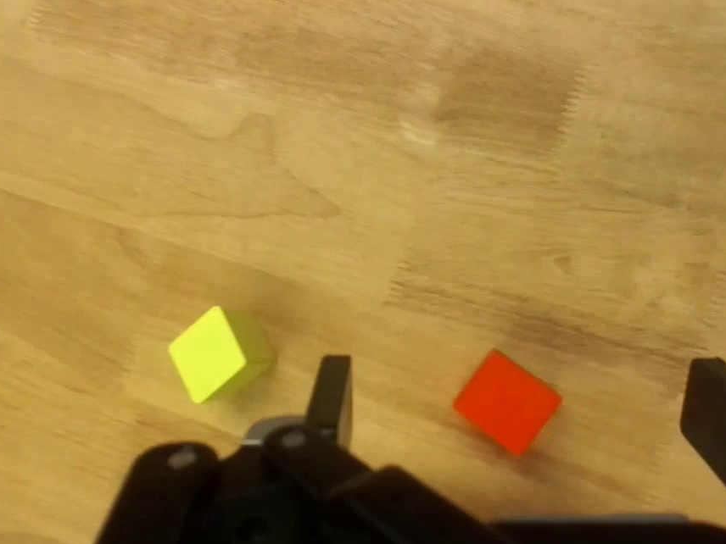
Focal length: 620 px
Prompt: Please state how far the red block at column 509, row 402 has to travel left/right, up/down and forward/back, in directions relative to the camera, to get to the yellow cube at column 222, row 355. [cm]
Response: left: 11.5; up: 1.7; forward: 1.5

Prompt: Is the red block at column 509, row 402 more than 1 cm wide from edge to edge? (Y/N)
Response: Y

